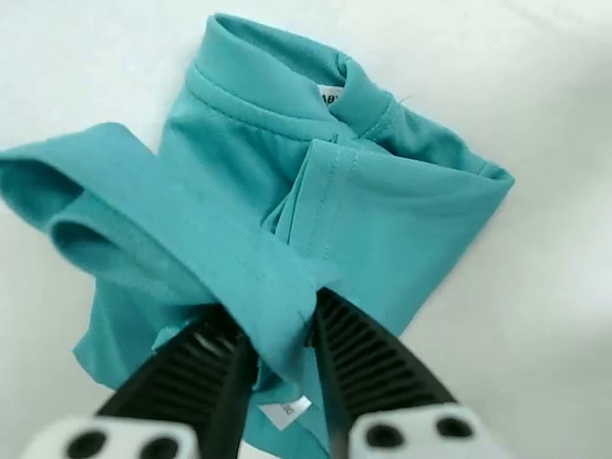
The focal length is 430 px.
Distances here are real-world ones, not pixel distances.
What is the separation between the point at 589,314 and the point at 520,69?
0.381 ft

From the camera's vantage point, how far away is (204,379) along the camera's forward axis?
9.1cm

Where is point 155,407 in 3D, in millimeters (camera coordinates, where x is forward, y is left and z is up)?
(83, 28, -34)

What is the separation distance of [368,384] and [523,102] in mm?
147

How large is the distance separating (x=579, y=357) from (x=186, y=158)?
20.2 centimetres

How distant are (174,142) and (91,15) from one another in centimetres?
7.1

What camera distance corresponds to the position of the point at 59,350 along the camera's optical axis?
22.6cm

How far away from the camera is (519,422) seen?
0.22 m

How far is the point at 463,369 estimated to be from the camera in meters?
0.21

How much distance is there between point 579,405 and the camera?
213mm

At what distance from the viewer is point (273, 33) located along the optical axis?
173mm

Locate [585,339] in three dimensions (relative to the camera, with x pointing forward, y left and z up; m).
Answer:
(0.204, -0.133, -0.053)

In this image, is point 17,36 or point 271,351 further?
point 17,36

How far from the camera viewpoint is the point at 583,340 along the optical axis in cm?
20.5

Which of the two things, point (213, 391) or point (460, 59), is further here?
point (460, 59)

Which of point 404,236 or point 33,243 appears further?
point 33,243

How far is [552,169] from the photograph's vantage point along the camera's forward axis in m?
0.19
